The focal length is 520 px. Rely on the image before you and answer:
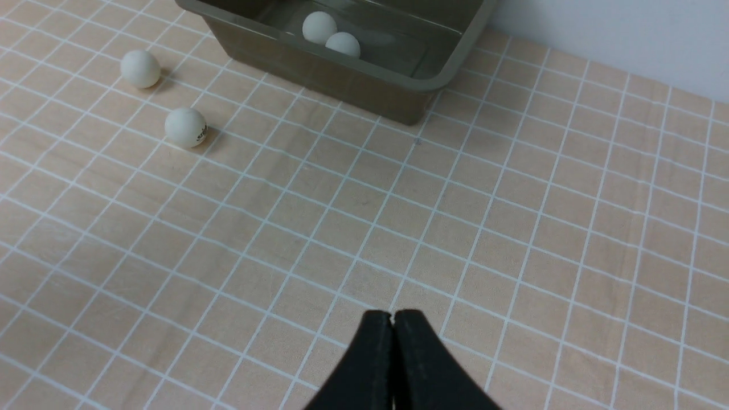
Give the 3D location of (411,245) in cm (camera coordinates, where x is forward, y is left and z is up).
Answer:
(48.6, -3.4, -2.9)

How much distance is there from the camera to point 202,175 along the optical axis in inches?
20.46

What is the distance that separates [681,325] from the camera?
1.489 feet

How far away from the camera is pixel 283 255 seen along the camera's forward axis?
0.476m

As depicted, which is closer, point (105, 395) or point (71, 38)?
point (105, 395)

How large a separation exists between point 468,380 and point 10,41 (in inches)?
28.57

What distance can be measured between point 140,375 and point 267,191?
198 mm

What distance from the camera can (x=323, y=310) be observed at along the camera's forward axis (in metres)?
0.449

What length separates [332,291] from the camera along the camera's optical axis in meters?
0.459

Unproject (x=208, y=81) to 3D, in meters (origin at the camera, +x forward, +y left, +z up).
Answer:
(0.587, 0.190, 0.151)

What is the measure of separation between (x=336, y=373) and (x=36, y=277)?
472 mm

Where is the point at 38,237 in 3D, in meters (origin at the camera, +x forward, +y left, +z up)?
(0.478, 0.310, -0.022)

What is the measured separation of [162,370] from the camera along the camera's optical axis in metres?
0.419

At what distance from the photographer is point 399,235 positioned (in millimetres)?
492

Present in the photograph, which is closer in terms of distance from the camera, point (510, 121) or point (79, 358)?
point (79, 358)

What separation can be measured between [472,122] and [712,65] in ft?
0.882

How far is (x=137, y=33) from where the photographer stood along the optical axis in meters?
0.622

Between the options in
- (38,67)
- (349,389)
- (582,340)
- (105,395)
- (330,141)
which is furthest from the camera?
(38,67)

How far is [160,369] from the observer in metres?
0.419

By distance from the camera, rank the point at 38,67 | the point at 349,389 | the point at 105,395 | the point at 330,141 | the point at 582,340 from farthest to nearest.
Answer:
the point at 38,67
the point at 330,141
the point at 582,340
the point at 105,395
the point at 349,389

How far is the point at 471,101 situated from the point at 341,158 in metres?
0.166

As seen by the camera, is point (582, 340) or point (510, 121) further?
point (510, 121)

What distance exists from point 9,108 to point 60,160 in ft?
0.337
